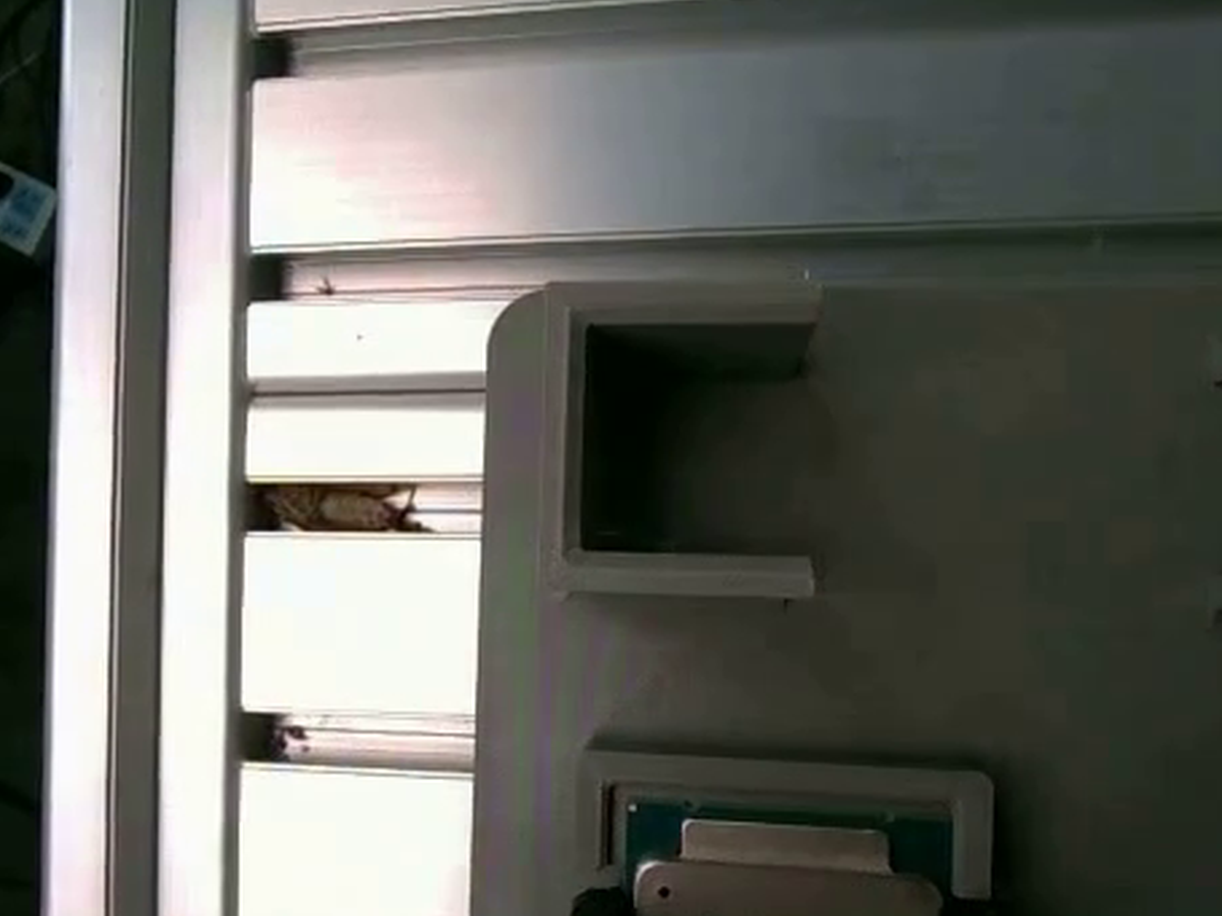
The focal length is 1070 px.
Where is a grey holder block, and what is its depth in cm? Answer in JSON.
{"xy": [635, 353], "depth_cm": 14.8}
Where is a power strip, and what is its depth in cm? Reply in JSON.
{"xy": [14, 213], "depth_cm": 101.8}
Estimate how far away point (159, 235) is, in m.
0.188
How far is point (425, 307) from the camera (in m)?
0.179
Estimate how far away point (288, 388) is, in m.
0.186
